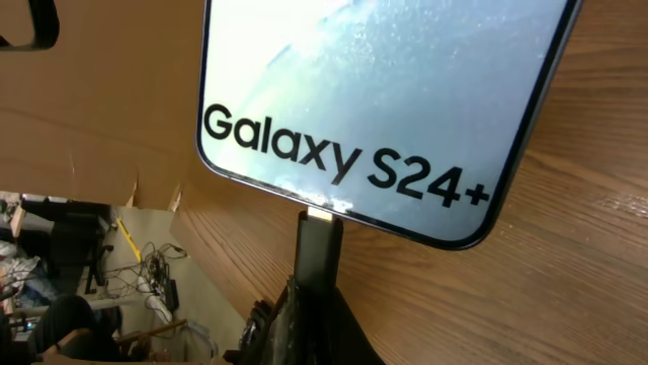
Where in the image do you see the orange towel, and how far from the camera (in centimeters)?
not visible

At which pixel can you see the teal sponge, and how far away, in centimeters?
no teal sponge in view

Do you have the thin black charger in sight? Reply YES or NO.
YES

